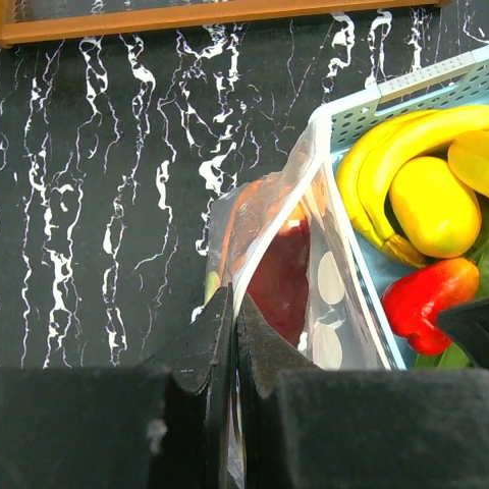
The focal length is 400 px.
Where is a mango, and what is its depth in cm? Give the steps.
Position in the image: (435, 208)
Endpoints: (399, 170), (470, 247)
Apparent size = sqrt((470 - 399)^2 + (247 - 170)^2) = 105 px
Physical size ≈ 8.4 cm
Depth = focal length * physical size / apparent size = 400 * 8.4 / 105 = 32.0 cm
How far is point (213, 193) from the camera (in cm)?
41.3
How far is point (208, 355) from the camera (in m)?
0.085
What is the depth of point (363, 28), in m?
0.418
